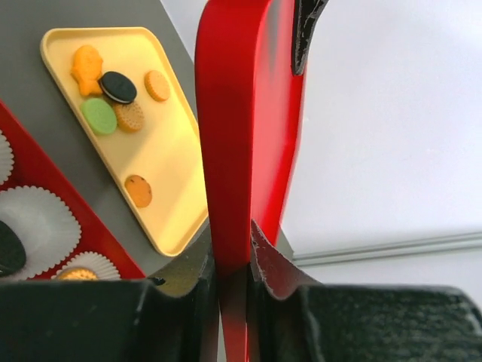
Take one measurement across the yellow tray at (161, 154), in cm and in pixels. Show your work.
Physical size ≈ 31.0 cm
Edge pixels: (87, 28), (202, 222)
Size in pixels = √((202 − 87)² + (222 − 28)²) = 226 px
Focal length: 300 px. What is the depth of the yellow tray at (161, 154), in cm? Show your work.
Depth = focal length × physical size ÷ size in pixels = 300 × 31.0 ÷ 226 = 41.2 cm
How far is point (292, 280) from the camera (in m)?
0.075
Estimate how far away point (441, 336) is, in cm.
3.0
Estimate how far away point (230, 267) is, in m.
0.099
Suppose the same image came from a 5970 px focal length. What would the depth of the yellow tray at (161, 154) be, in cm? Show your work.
Depth = focal length × physical size ÷ size in pixels = 5970 × 31.0 ÷ 226 = 818.9 cm
